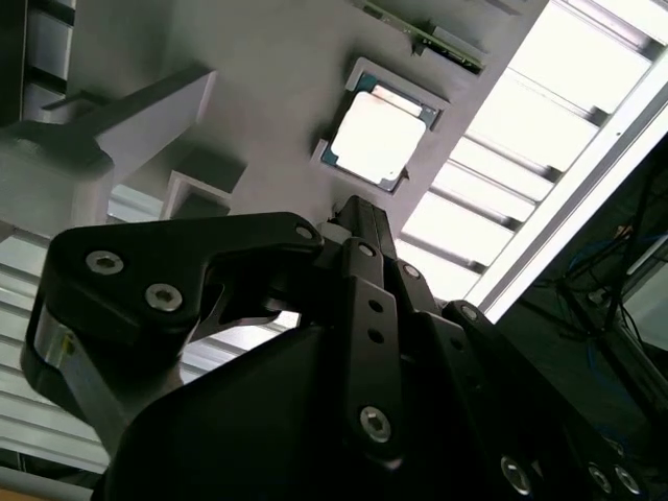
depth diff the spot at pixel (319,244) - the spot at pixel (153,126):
-57 millimeters
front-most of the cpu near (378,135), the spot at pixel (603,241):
the cpu near (378,135)
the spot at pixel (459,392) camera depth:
78 millimeters
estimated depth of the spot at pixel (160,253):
82 millimeters
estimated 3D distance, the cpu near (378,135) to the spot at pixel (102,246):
177 millimeters
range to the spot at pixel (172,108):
186 millimeters
